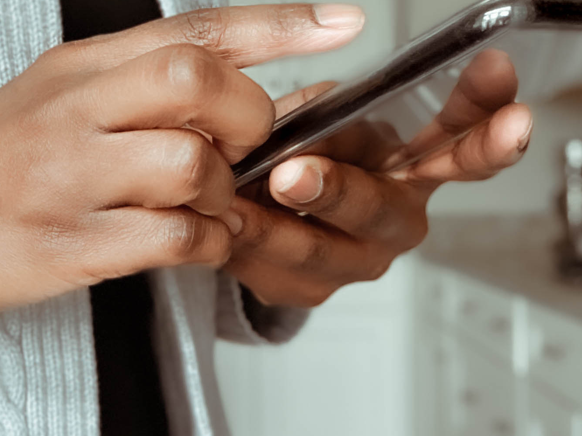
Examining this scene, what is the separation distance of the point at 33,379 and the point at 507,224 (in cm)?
277

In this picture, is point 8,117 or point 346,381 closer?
point 8,117

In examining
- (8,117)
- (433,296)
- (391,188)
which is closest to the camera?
(8,117)

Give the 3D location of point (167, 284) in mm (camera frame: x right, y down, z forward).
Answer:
(-62, 33, 488)

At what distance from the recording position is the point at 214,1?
0.58 m

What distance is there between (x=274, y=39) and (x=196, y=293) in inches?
9.3

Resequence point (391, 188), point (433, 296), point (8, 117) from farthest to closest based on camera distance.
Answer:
point (433, 296) > point (391, 188) > point (8, 117)

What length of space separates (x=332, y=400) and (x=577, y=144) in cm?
107

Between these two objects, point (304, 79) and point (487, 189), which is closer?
point (304, 79)

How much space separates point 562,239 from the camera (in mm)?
3001

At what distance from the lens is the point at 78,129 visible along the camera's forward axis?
0.31 m

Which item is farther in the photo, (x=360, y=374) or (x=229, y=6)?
(x=360, y=374)

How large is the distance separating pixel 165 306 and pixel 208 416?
60 mm

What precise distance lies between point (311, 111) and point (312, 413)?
9.34 feet

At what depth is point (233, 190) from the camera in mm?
348

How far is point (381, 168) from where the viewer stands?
1.60 feet

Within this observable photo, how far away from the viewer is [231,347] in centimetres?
300

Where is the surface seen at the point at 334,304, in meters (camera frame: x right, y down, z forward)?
(0.13, 0.27, 3.10)

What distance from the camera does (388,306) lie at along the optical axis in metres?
3.14

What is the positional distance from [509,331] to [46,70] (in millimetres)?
1849

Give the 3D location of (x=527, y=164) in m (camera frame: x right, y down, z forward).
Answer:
(0.72, -0.16, 3.07)

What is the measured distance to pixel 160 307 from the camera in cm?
51

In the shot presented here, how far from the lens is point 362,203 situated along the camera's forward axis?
17.5 inches
